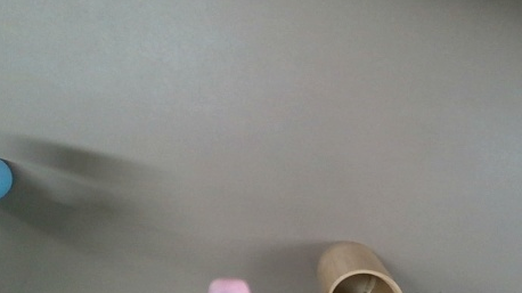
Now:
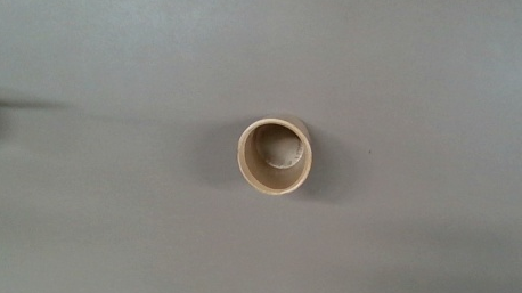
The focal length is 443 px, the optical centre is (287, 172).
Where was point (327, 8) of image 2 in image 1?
[416, 141]
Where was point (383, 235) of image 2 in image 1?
out of view
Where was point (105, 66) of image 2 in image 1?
[170, 167]
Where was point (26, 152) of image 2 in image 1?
[63, 246]
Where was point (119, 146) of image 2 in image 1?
[169, 253]
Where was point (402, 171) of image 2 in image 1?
out of view
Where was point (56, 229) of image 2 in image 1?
out of view
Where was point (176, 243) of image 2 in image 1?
out of view
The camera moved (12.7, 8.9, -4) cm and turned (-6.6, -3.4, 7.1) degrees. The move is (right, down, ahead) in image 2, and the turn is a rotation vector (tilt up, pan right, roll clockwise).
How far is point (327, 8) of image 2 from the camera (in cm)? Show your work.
Match in image 1: (416, 141)
Lens distortion: small
Corrected for the turn = (416, 141) rotated by (6.6, 3.4, -7.1) degrees = (439, 70)
Parallax in x = 439 - 327 = 112 px
Pixels from centre = 439 - 287 = 152 px
Depth = (focal length * move right - pixels from centre * move ahead) / parallax = (443 * 12.7 - 152 * (-4)) / 112 = (5626.1 - (-608)) / 112 = 6234.1 / 112 = 55.7 cm
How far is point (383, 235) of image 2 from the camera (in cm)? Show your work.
Match in image 1: out of view, so can't triangulate
Depth by eye ~ 61.2 cm
